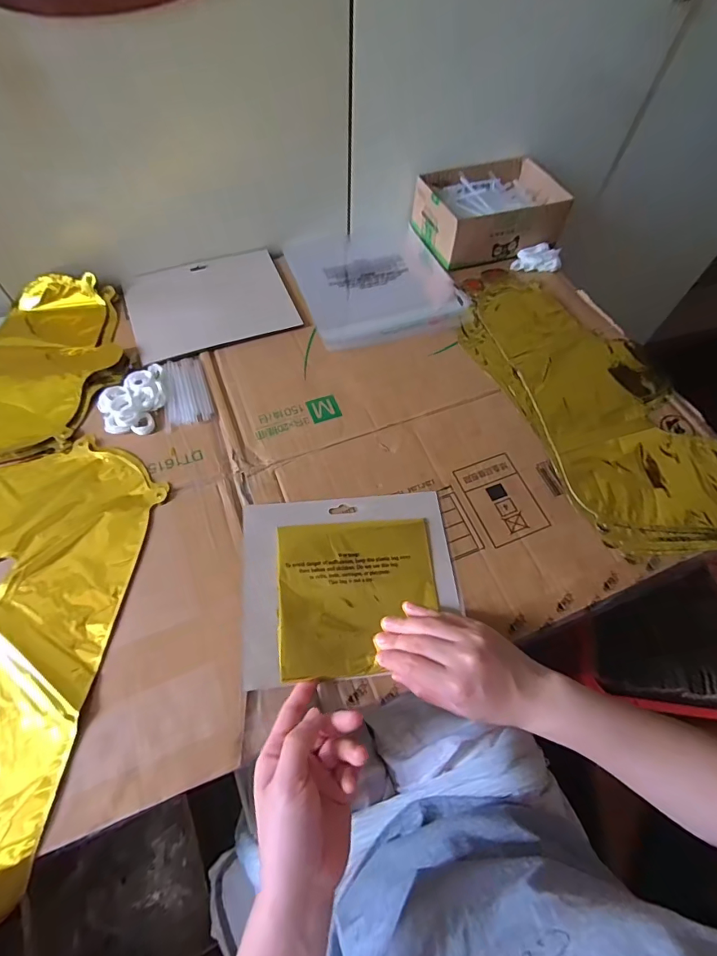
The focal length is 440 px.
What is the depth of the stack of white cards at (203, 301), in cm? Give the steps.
Edge pixels: (130, 324), (284, 285)
True size ≈ 20.6 cm
Apparent size = √((284 − 130)² + (324 − 285)²) = 159 px
Depth = focal length × true size / apparent size = 440 × 20.6 / 159 = 57.0 cm
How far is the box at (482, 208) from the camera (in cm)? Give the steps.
Edge pixels: (412, 227), (573, 197)
True size ≈ 23.4 cm
Apparent size = √((573 − 412)² + (227 − 197)²) = 164 px
Depth = focal length × true size / apparent size = 440 × 23.4 / 164 = 62.8 cm
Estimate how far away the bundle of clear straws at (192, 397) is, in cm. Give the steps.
Edge pixels: (181, 359), (193, 424)
True size ≈ 7.3 cm
Apparent size = √((193 − 181)² + (424 − 359)²) = 66 px
Depth = focal length × true size / apparent size = 440 × 7.3 / 66 = 48.7 cm
